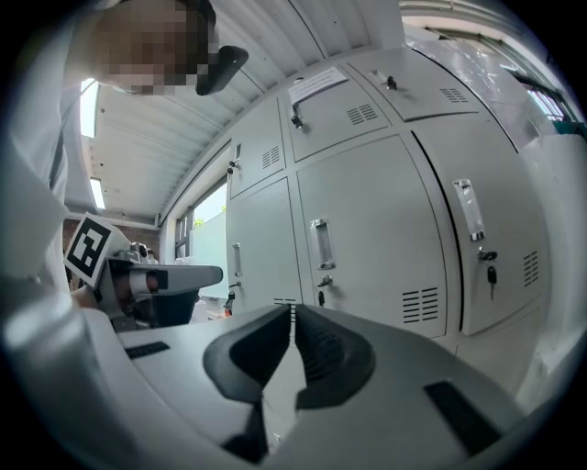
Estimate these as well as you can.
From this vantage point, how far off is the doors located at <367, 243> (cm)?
That's 24.4cm.
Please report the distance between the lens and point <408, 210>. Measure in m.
Its depth is about 0.210m.
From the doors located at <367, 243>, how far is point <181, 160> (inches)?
I'd say 106.2in.
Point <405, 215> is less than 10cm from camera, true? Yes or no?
No.
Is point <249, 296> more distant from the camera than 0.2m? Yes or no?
Yes.
